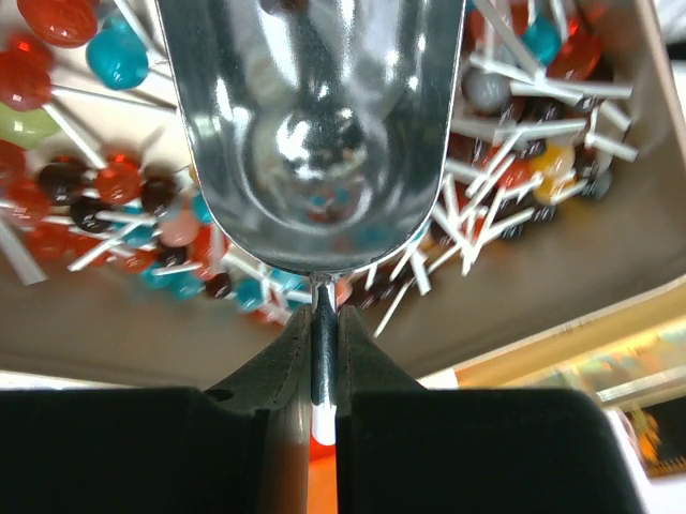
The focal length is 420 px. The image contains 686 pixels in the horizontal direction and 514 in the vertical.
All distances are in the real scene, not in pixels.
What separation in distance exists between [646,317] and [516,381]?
0.248 feet

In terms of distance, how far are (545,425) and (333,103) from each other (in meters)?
0.11

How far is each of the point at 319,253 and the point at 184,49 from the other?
0.07 meters

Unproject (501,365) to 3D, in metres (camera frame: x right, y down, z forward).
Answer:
(0.090, 0.062, 0.243)

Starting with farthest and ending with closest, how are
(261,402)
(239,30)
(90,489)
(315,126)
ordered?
(315,126)
(239,30)
(261,402)
(90,489)

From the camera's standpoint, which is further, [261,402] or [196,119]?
[196,119]

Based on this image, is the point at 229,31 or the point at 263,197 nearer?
the point at 229,31

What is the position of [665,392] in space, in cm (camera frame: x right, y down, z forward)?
(24.7, 10.3, 32.1)

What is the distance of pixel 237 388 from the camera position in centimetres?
7.7

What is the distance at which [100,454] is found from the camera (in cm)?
3.1

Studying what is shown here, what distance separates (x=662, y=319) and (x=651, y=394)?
7.60 inches

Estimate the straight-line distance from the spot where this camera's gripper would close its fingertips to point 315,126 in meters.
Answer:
0.06

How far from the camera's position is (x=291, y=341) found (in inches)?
4.18

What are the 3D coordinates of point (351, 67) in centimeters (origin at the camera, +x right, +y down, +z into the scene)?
(0.1, -5.3, 11.6)

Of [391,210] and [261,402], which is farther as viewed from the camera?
[391,210]

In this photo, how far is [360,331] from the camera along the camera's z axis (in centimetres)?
11.6

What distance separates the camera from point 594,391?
0.36 meters

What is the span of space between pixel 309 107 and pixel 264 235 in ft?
0.13

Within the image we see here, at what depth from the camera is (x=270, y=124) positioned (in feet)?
0.41

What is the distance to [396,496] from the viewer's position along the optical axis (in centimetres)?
2.9

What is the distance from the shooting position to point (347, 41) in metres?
0.11

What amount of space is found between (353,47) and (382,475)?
108mm

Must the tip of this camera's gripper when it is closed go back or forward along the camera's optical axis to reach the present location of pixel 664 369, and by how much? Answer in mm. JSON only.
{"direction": "forward", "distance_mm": 175}

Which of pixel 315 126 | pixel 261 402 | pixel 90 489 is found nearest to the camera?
pixel 90 489

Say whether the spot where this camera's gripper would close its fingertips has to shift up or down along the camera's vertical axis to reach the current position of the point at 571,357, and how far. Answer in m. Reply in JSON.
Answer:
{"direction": "down", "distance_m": 0.030}

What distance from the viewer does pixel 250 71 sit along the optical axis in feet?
0.37

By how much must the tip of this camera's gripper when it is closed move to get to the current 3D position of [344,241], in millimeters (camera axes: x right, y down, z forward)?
(6, -25, -14)
